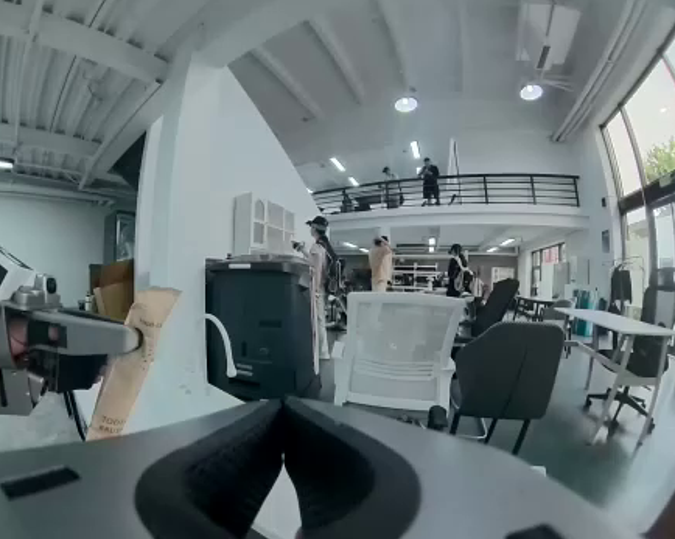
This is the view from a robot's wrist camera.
Input: Quick one: depth of the spot at (433,109) (m)? No need to be exact.
Output: around 4.9 metres
Input: Quick one: depth of the spot at (234,173) (m)? No need to be exact.
Output: around 2.4 metres
Input: Quick one: depth of the spot at (366,137) (m)? No need to be exact.
Output: around 5.5 metres
Input: Quick one: depth of the spot at (201,278) (m)? No need to be exact.
Output: around 1.1 metres
